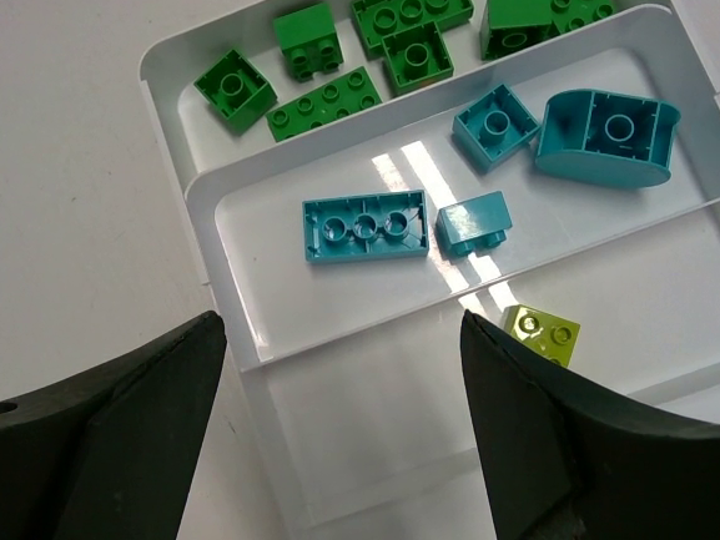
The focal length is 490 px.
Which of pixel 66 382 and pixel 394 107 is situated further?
pixel 394 107

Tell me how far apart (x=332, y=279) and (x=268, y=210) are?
0.055m

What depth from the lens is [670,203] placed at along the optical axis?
260 mm

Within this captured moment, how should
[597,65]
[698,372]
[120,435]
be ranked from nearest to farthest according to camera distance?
[120,435], [698,372], [597,65]

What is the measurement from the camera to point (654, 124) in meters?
0.223

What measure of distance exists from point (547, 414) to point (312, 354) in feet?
0.656

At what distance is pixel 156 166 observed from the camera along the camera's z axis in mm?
299

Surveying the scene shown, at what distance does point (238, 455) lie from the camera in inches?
10.72

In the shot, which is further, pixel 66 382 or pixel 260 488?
pixel 260 488

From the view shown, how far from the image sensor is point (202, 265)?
0.243 metres

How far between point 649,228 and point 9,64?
1.334 feet

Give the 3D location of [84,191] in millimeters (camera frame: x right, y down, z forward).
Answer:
(-171, -49, 302)

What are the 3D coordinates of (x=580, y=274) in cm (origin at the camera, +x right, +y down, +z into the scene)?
(11.9, 0.3, 26.1)

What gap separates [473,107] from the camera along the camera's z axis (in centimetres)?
25.7

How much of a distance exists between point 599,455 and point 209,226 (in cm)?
24.6

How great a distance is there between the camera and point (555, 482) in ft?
0.255

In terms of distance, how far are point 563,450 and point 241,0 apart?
322 mm

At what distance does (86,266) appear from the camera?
0.296 m

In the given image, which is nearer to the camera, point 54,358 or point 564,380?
point 564,380

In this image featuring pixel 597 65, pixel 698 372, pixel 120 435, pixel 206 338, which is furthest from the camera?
pixel 597 65

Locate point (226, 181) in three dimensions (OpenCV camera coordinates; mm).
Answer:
(-74, -49, 270)

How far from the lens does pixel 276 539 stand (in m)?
0.265
